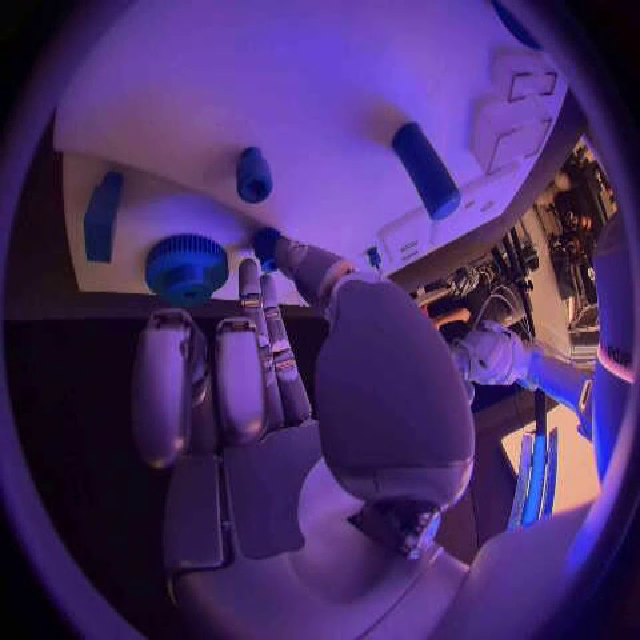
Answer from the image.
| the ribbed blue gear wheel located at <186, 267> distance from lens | 9 cm |
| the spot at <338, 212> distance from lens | 12 cm |
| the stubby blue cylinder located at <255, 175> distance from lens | 5 cm |
